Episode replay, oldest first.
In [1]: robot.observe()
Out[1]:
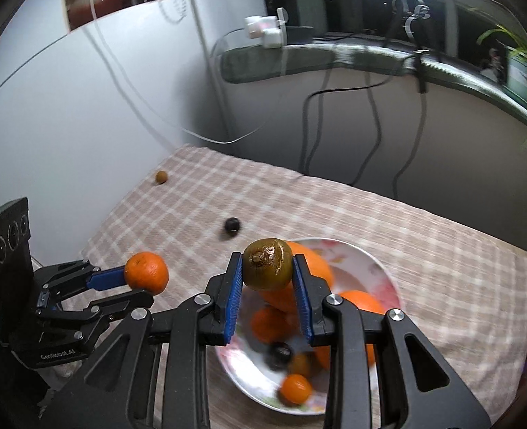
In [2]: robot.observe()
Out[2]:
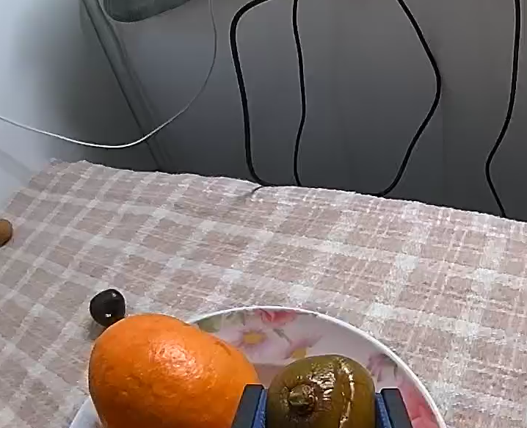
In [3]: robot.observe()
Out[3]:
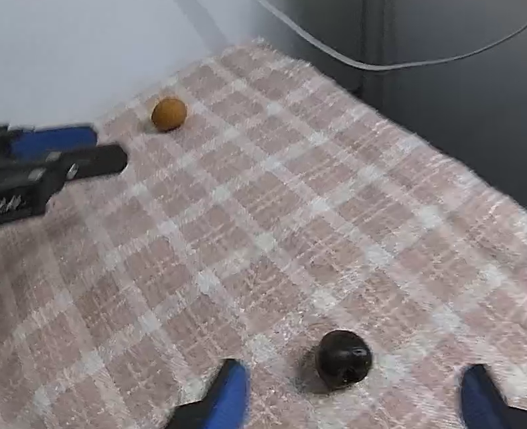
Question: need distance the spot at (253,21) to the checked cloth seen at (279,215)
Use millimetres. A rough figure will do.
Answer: 239 millimeters

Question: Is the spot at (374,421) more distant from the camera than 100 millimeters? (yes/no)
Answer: yes

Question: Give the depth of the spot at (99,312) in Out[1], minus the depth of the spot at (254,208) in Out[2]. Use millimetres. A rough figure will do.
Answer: -226 millimeters

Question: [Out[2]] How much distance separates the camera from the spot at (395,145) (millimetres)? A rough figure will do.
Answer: 429 millimeters

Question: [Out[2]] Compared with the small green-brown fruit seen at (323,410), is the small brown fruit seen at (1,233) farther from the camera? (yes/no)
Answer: yes

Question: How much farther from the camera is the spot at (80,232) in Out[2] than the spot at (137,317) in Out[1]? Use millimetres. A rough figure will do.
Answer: 318 millimeters

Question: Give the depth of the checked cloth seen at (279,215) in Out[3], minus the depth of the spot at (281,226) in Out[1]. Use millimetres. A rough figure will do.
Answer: -44 millimeters

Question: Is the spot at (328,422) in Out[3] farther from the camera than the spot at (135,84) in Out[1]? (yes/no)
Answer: no

